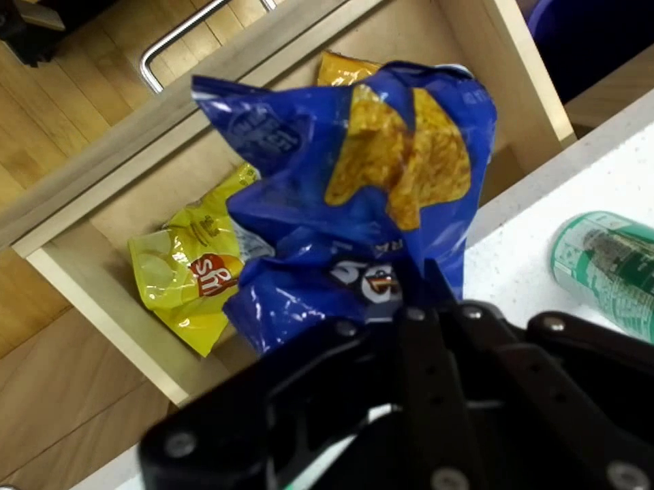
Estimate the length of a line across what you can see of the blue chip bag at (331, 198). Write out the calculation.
True size ≈ 7.6 cm
Endpoints: (230, 213), (483, 177)
Apparent size = √((483 - 230)² + (213 - 177)²) = 256 px
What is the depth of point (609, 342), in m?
0.114
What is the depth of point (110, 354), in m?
0.665
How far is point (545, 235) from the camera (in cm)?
31.6
